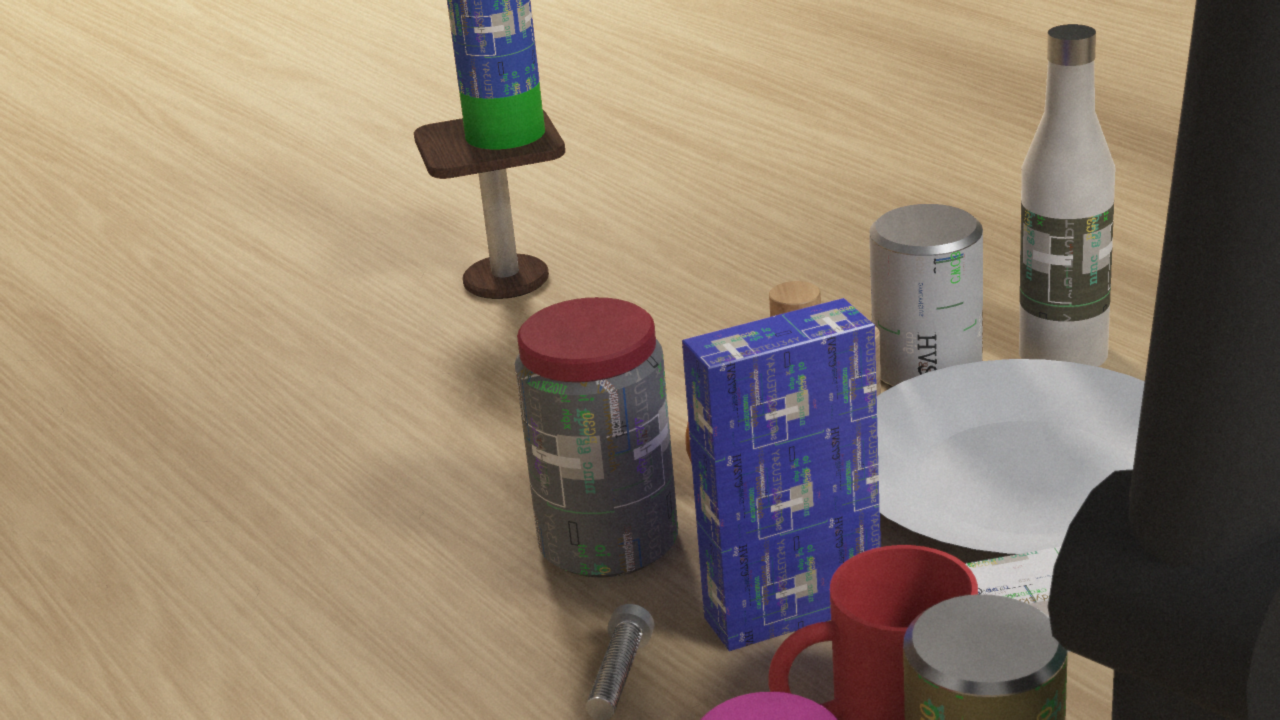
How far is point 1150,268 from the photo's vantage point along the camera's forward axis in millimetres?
1431

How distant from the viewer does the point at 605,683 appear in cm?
102.2

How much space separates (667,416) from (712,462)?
11.5 cm

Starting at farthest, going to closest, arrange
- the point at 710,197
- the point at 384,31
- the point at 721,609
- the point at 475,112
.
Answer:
the point at 384,31 > the point at 710,197 > the point at 475,112 > the point at 721,609

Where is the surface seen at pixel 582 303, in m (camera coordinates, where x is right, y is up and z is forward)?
(-0.034, 0.033, 1.129)

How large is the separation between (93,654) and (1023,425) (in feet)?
1.938

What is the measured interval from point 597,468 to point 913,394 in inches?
10.35

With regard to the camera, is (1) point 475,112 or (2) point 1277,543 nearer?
(2) point 1277,543

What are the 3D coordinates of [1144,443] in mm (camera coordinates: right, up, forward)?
(196, -32, 752)

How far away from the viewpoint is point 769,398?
3.295 feet

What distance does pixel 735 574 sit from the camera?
3.433 ft

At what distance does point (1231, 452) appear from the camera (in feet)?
2.379

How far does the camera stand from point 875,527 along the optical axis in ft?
3.506

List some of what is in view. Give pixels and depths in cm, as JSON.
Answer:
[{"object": "bolt", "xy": [619, 658], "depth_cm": 104.1}, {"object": "plate", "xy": [1002, 449], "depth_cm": 122.1}]

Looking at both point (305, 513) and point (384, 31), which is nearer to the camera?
point (305, 513)

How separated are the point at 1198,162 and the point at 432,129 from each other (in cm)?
85.4

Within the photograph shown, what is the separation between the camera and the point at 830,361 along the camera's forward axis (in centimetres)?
100.9

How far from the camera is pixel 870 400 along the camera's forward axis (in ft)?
3.377
